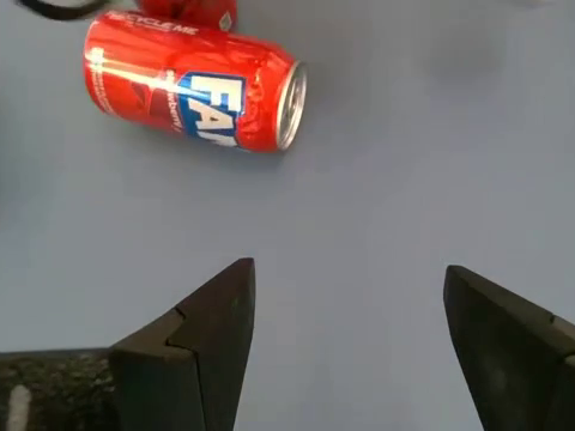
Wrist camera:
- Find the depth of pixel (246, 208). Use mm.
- The depth is 262 mm.
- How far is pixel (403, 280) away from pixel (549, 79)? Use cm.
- Looks like 18.6 cm.
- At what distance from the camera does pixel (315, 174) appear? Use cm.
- It's about 26.4 cm away.
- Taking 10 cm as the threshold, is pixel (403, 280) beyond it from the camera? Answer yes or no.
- Yes.
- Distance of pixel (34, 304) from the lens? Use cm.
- Around 25.9 cm.
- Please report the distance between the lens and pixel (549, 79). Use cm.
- The depth is 26.7 cm.
